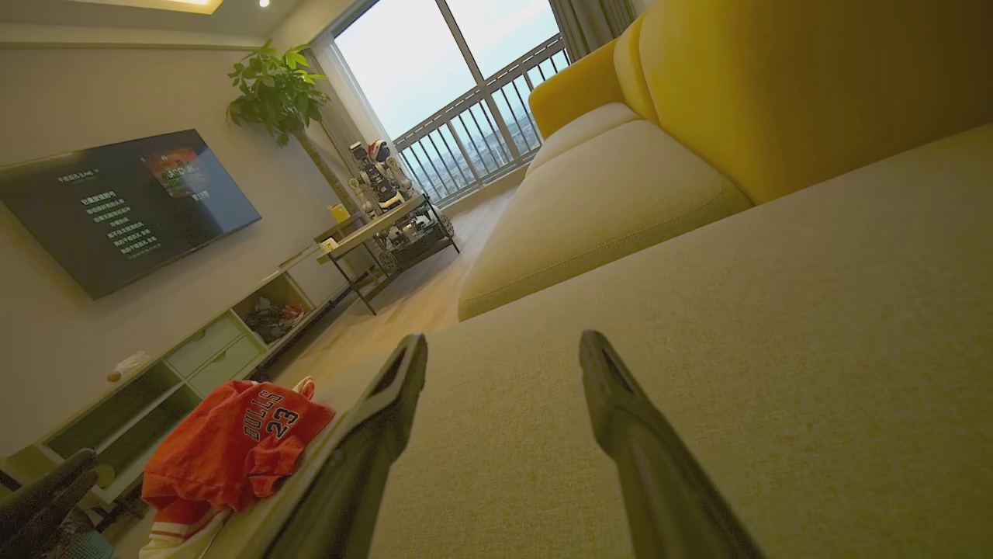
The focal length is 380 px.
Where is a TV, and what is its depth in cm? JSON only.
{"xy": [124, 206], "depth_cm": 211.1}
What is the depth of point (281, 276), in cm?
260.6
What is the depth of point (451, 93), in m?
3.87
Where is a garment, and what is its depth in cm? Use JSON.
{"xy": [225, 450], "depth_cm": 41.6}
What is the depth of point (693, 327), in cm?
29.6
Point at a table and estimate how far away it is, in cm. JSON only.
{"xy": [357, 237], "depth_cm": 231.7}
